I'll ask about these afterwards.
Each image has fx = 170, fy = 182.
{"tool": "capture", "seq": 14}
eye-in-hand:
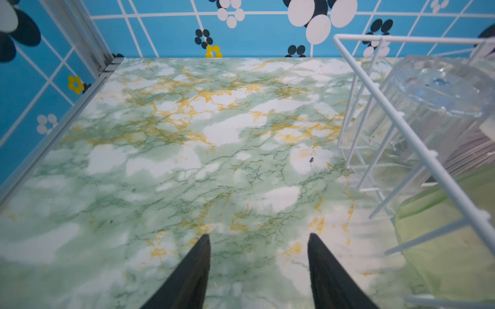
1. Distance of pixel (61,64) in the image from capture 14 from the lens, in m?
0.310
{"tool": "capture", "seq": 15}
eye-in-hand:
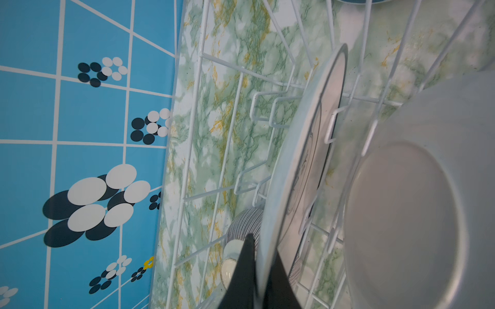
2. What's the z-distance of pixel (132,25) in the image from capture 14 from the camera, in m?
0.347
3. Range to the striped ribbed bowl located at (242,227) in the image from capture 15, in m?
0.221
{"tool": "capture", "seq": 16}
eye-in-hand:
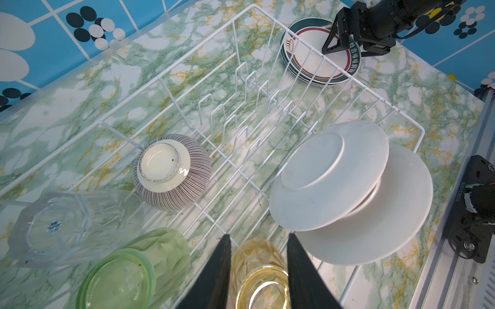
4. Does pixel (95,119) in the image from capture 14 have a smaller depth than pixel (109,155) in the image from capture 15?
Yep
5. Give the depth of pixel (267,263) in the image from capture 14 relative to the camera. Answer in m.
0.149
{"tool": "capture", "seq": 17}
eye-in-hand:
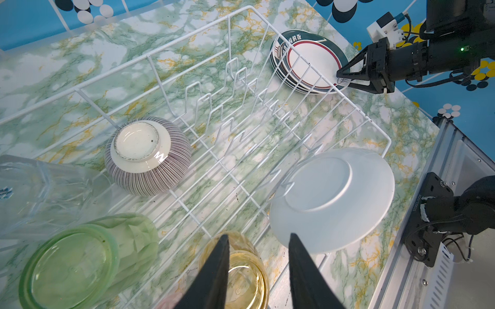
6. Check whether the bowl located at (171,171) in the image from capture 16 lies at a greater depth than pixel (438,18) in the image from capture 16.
Nope
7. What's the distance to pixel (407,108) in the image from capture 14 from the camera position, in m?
0.124
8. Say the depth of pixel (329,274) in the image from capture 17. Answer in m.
0.298
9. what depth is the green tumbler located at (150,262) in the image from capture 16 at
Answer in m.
0.172
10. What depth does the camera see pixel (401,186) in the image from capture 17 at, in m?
0.401
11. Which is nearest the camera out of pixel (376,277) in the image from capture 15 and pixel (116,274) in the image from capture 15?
pixel (376,277) in the image from capture 15
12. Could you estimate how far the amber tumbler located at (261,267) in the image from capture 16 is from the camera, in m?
0.182
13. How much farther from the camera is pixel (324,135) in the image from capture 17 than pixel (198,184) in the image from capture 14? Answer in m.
0.200
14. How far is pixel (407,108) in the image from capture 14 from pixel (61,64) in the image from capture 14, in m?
0.507
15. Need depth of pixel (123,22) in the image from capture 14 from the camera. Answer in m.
0.341
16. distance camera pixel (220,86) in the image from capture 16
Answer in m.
0.370
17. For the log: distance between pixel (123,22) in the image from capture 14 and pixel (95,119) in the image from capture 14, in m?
0.215
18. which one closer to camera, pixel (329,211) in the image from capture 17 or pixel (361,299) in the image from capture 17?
pixel (329,211) in the image from capture 17
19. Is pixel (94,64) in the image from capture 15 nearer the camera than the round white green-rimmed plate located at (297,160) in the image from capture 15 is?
Nope
